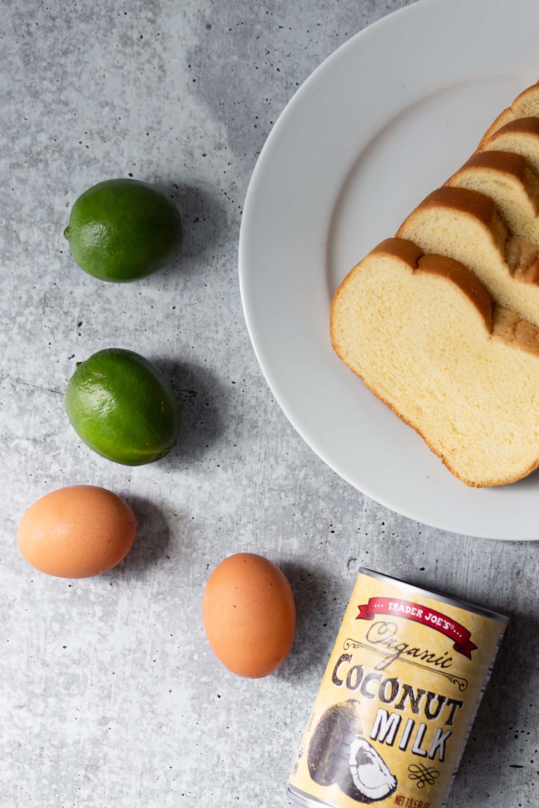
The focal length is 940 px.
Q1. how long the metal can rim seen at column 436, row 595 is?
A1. It comes to about 0.071 m.

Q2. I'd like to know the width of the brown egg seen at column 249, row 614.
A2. It measures about 0.044 m.

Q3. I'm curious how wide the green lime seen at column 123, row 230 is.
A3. Close to 0.048 m.

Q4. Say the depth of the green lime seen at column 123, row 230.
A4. 0.444 m.

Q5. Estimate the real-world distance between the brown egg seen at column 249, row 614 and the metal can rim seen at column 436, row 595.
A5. Roughly 0.089 m.

